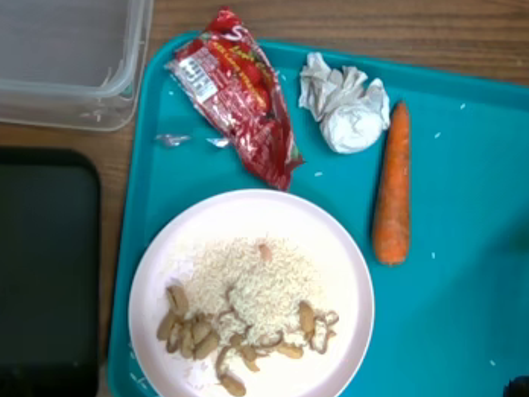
If this photo were flipped top-to-bottom, on which side would the teal tray at (500, 133) appear, right or left?
A) left
B) right
Answer: B
For someone facing the camera, would it be right to tell them the carrot at (392, 212) is on their left compared to the red wrapper at (221, 66)?
A) no
B) yes
Answer: B
Sweeping your gaze from the left side of the picture, which of the carrot at (392, 212) or the red wrapper at (221, 66) would you notice later?
A) the carrot
B) the red wrapper
Answer: A
If you cropped rows off the top of the photo one at a time, which of the red wrapper at (221, 66) or the carrot at (392, 212) would disappear first?
A) the carrot
B) the red wrapper
Answer: B
